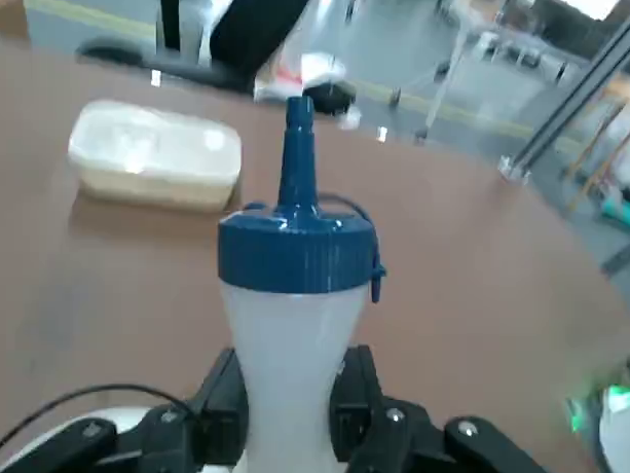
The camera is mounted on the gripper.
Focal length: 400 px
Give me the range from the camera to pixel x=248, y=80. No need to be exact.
About 1.1 meters
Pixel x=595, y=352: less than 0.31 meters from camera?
No
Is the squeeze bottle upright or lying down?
Upright
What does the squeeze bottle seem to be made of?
It seems to be made of plastic.
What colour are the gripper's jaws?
The gripper's jaws are black.
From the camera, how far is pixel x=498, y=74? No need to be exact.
About 2.4 meters
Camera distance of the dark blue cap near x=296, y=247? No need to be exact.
About 0.1 meters
